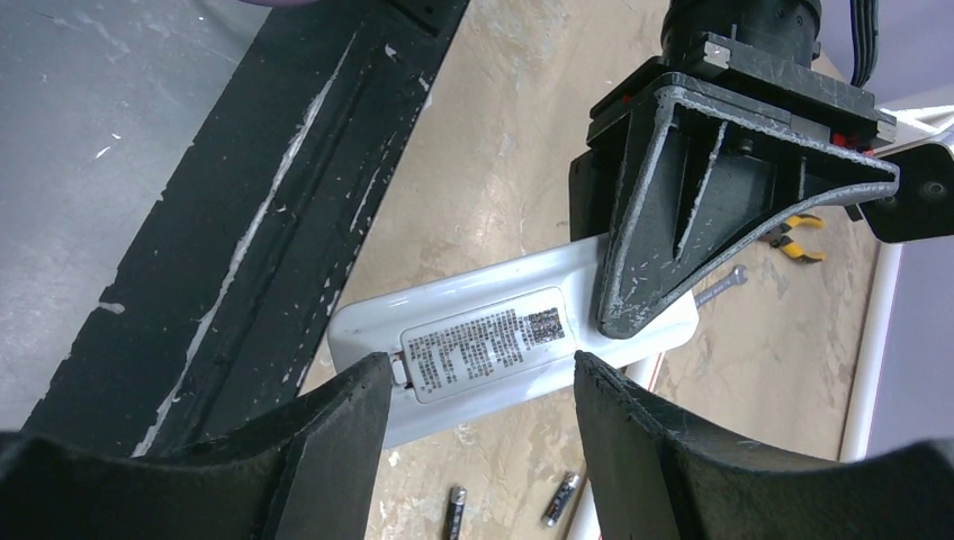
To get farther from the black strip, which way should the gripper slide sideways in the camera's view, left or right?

right

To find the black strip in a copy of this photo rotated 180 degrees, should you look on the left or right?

right

